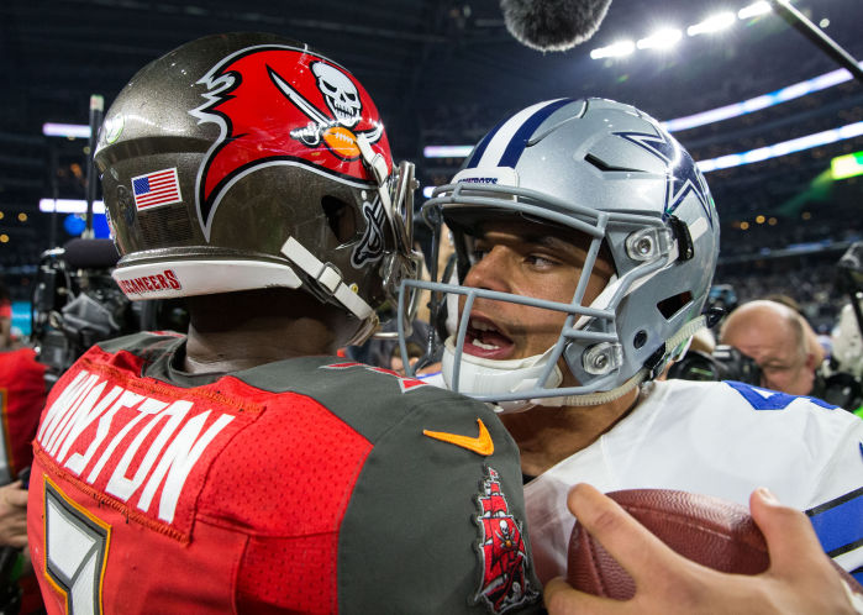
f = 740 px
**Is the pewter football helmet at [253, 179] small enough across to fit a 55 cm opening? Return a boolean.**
True

